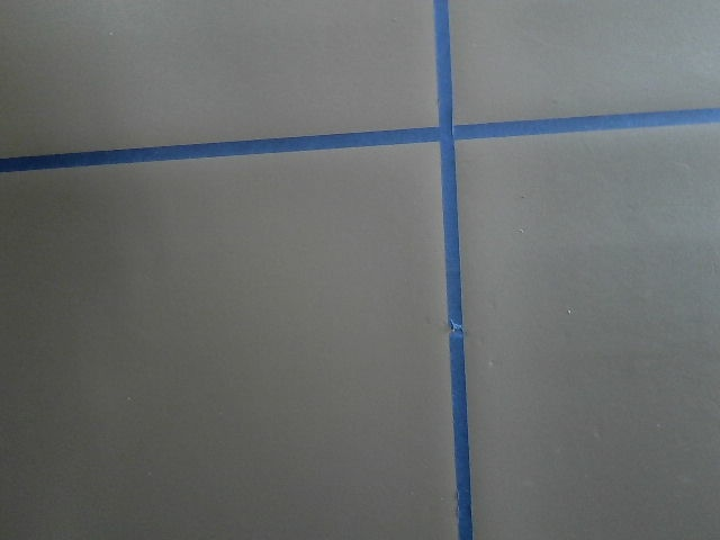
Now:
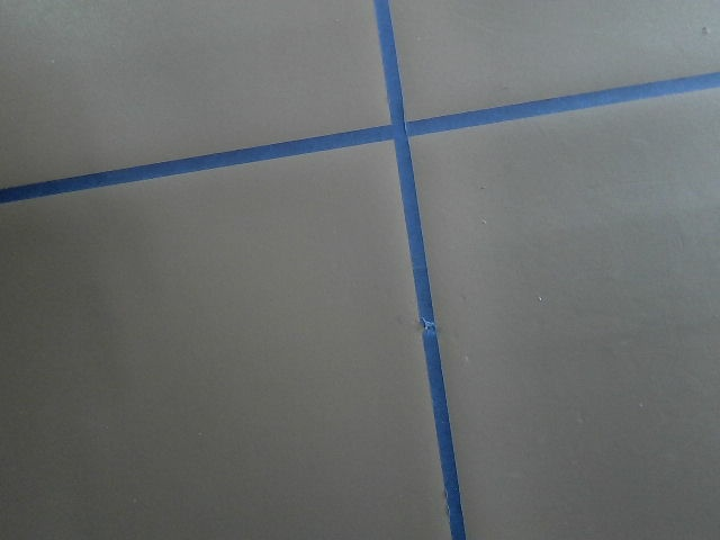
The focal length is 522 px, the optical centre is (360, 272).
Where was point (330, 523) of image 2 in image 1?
[340, 513]
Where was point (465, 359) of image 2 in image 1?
[489, 364]
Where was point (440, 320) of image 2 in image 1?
[468, 323]
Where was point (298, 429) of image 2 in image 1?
[318, 417]
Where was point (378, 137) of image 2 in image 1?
[424, 138]
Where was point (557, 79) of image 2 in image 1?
[607, 97]
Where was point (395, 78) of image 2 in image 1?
[447, 81]
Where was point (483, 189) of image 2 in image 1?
[523, 199]
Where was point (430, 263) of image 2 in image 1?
[463, 267]
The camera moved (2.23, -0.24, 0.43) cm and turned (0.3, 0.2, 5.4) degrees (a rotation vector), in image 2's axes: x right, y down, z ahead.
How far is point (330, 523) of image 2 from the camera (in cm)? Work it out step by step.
Same point in image 1: (340, 513)
Lens distortion: small
With the camera's turn undone = (340, 513) rotated by (-0.3, -0.2, -5.4) degrees = (361, 517)
Shift in x = 361 − 330 = 31 px
Pixels from centre = 361 − 360 = 1 px
Depth = (focal length × move right − pixels from centre × move ahead) / shift = (522 × 2.23 − 1 × 0.43) / 31 = (1164.06 − 0.43) / 31 = 1163.63 / 31 = 37.5 cm
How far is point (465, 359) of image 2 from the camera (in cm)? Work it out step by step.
Same point in image 1: (489, 364)
Lens distortion: small
With the camera's turn undone = (489, 364) rotated by (-0.3, -0.2, -5.4) degrees = (495, 354)
Shift in x = 495 − 465 = 30 px
Pixels from centre = 495 − 360 = 135 px
Depth = (focal length × move right − pixels from centre × move ahead) / shift = (522 × 2.23 − 135 × 0.43) / 30 = (1164.06 − 58.05) / 30 = 1106.01 / 30 = 36.9 cm
